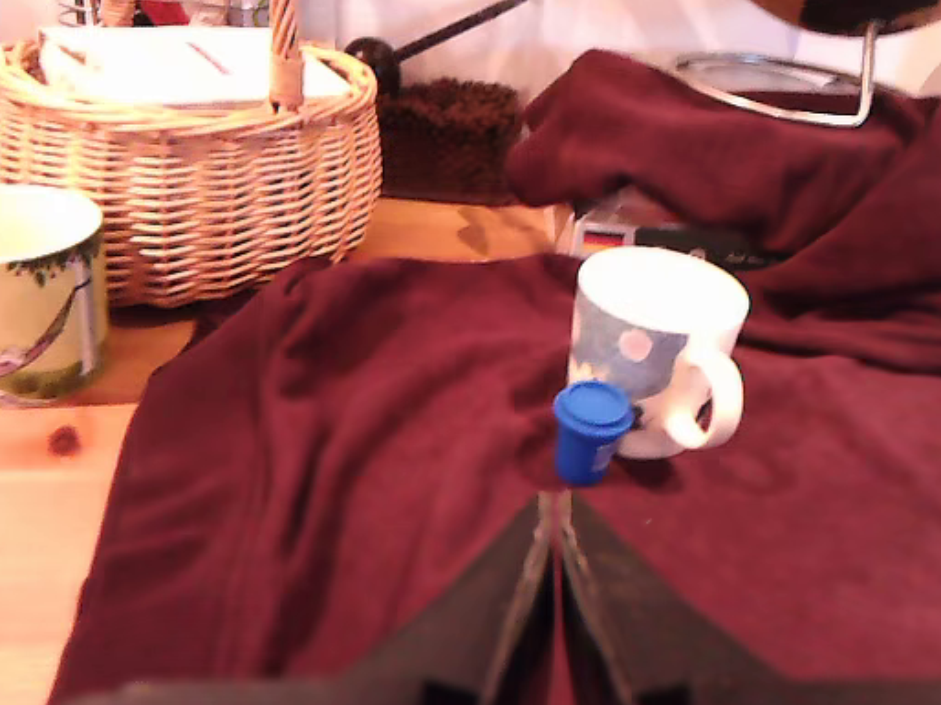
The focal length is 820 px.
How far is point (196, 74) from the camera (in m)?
0.454
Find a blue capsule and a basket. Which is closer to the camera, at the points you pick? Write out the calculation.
Blue capsule: pixel (588, 431), depth ≈ 36.6 cm
Basket: pixel (185, 165), depth ≈ 41.1 cm
Compare the depths: 36.6 < 41.1
Answer: blue capsule
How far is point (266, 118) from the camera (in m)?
0.428
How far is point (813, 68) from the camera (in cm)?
67.9
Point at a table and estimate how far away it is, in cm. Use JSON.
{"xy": [11, 531], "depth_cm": 32.6}
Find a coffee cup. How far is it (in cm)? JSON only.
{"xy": [656, 348], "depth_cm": 37.5}
